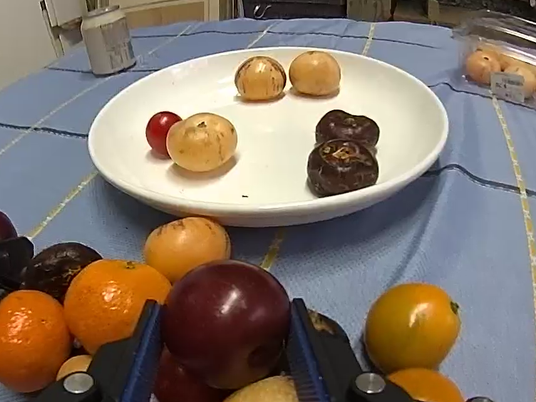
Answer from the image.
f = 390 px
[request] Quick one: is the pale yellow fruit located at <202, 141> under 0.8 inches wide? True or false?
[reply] False
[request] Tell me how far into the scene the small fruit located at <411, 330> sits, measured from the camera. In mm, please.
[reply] ~121 millimetres
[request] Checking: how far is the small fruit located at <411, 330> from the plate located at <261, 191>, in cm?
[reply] ~12.8 centimetres
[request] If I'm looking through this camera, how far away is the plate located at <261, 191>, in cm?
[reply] ~22.9 centimetres
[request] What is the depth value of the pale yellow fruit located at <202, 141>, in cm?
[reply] ~23.1 centimetres
